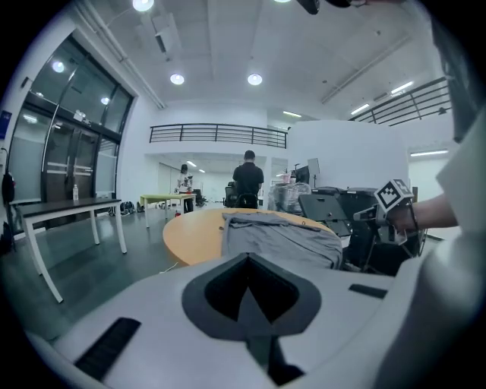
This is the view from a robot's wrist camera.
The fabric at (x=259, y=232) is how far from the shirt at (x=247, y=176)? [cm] Approx. 124.1 centimeters
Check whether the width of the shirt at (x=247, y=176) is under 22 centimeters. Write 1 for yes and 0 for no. 0
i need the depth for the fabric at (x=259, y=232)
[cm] Approx. 53.2 centimeters
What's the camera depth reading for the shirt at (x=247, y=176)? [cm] Approx. 168.2 centimeters
